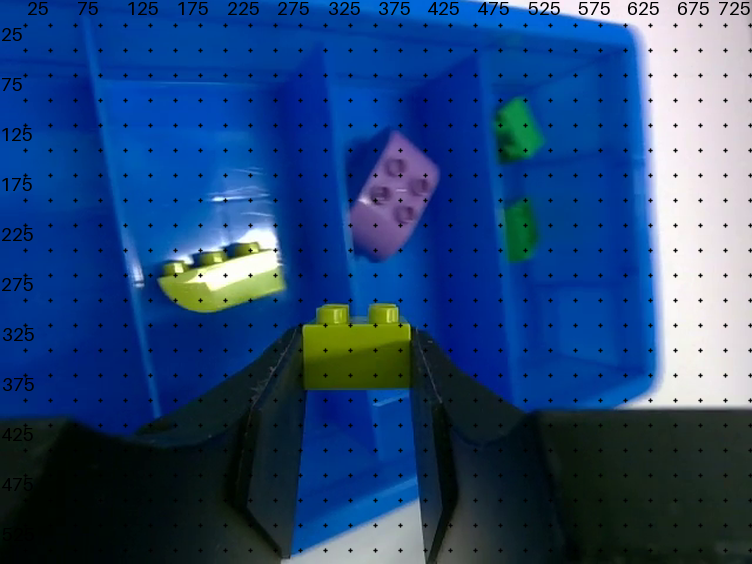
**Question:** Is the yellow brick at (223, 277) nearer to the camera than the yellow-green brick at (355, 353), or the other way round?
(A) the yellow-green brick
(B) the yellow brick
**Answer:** A

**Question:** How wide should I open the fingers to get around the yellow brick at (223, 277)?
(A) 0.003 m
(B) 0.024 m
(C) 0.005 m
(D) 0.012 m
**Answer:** B

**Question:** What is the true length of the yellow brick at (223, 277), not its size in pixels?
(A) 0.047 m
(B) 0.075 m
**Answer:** A

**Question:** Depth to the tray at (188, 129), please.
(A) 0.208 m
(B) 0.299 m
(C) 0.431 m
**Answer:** A

